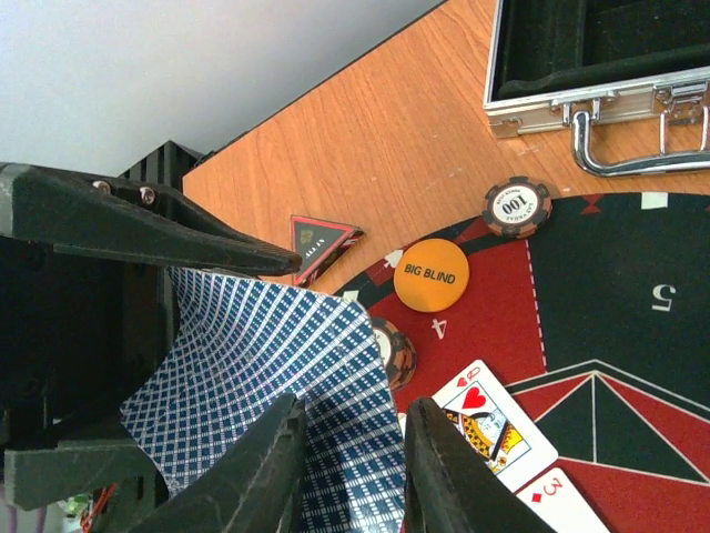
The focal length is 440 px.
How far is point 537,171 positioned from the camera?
27.0 centimetres

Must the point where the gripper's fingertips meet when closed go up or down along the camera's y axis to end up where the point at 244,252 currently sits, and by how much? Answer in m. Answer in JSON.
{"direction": "up", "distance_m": 0.036}

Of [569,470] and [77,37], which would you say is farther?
[77,37]

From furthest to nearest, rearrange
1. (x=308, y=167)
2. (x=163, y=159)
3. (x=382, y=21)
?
(x=163, y=159), (x=382, y=21), (x=308, y=167)

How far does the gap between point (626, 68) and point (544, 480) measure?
214mm

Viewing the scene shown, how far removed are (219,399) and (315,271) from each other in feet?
0.667

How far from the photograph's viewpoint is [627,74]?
0.747 feet

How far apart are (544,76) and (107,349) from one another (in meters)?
0.277

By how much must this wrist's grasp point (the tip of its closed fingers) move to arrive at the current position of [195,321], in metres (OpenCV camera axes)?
(-0.048, -0.016, 0.033)

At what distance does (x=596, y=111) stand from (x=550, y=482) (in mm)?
196

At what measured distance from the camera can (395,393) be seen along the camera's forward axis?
0.261m

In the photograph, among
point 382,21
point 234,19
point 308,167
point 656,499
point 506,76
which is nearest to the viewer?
point 656,499

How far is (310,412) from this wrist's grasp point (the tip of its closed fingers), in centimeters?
1.2

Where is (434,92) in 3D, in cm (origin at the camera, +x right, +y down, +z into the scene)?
(6.2, -13.3, 33.7)

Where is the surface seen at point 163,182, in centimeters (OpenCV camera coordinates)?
(-21.2, -9.1, 48.1)

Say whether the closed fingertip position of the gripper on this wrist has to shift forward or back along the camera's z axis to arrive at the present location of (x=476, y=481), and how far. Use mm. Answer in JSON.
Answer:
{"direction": "back", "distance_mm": 36}

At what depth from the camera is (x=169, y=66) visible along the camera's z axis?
1.418 ft

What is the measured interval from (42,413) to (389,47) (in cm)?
36.7

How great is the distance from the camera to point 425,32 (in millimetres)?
367

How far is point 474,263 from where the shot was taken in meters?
0.266

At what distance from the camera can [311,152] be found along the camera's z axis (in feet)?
1.243

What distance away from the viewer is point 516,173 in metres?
0.277

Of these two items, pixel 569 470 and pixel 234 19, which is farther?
pixel 234 19

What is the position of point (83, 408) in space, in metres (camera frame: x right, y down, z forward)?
(-0.095, 0.050, 0.150)

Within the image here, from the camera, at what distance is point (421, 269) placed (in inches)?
10.97

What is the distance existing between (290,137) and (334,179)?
0.265 ft
